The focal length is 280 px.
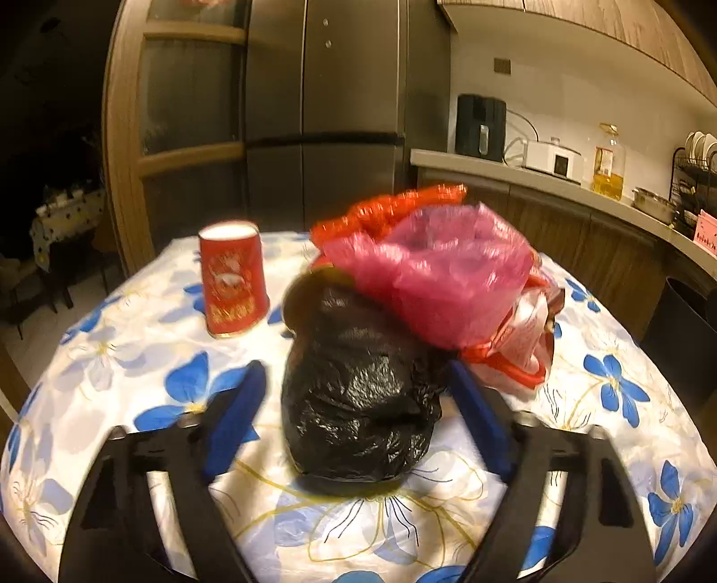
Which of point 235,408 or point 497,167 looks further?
point 497,167

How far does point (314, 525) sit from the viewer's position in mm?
100

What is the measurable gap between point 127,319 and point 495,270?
0.32 m

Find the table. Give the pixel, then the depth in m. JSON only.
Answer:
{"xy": [134, 358], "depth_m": 0.170}

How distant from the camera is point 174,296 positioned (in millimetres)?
263

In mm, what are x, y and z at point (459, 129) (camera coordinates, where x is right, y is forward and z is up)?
(438, 979, 699)

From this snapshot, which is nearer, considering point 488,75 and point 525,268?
point 525,268

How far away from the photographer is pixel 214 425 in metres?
0.07

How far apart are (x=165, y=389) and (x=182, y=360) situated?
3.3 cm

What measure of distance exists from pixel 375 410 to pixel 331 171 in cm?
89.9

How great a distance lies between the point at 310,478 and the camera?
12.4 cm

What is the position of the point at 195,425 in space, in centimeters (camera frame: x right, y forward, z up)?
(-4.9, 6.7, -4.0)

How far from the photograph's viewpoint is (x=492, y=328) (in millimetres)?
135

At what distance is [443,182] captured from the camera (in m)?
0.84

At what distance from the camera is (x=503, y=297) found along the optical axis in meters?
0.12

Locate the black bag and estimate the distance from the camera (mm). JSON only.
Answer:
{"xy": [358, 403], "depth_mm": 112}

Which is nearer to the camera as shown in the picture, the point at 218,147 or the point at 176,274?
the point at 176,274

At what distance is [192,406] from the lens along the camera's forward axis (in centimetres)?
14.9

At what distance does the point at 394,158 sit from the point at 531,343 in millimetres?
738
